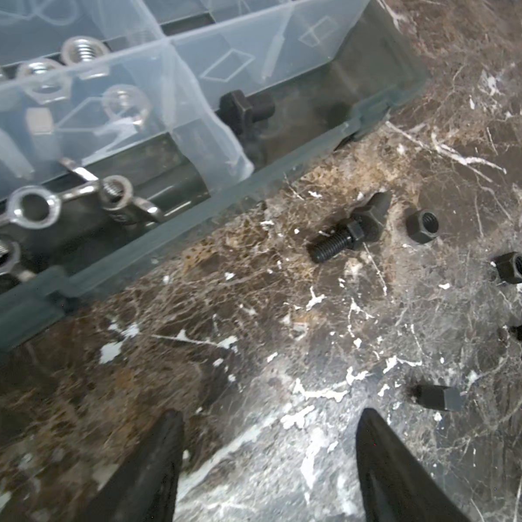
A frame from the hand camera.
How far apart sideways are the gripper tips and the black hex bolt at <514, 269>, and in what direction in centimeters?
About 18.7 centimeters to the right.
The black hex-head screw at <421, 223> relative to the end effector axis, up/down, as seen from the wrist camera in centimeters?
About 1.6 centimeters up.
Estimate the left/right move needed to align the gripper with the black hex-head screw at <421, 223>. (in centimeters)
10.7 centimeters to the right, approximately.
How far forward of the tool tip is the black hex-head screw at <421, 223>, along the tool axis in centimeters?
About 13.1 centimeters.
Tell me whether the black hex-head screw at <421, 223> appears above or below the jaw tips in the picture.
The black hex-head screw at <421, 223> appears above the jaw tips in the picture.
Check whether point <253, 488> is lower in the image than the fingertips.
Yes.
